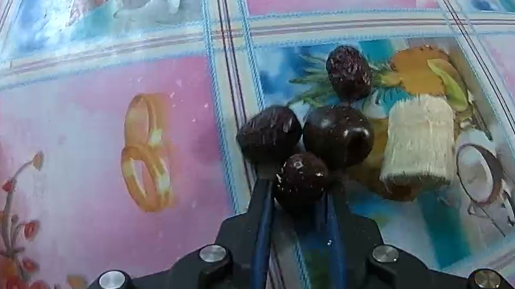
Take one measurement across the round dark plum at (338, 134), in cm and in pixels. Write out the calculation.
Real size ≈ 2.9 cm
Endpoints: (310, 111), (366, 158)
Size in the image = √((366 − 310)² + (158 − 111)²) = 73 px
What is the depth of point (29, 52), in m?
0.141
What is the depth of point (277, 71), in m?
0.160
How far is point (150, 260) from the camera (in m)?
0.108
